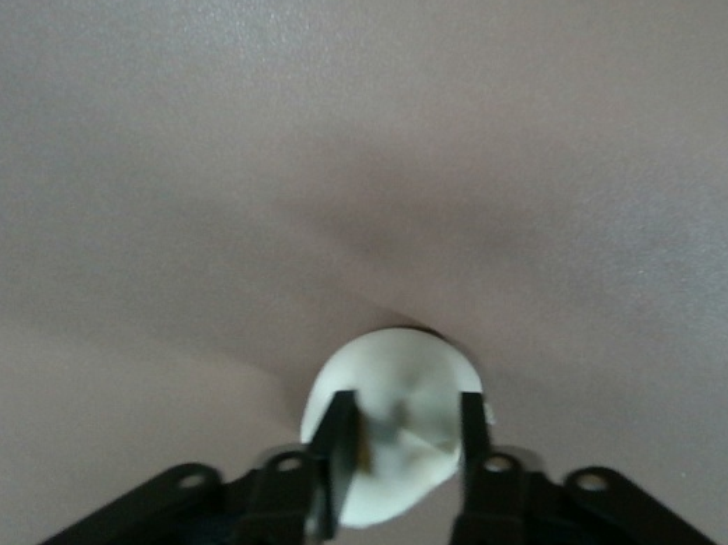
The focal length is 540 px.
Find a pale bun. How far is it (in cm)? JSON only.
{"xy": [393, 387], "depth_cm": 15.5}
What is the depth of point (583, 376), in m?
0.193
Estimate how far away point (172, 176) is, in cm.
16.8
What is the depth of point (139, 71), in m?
0.160
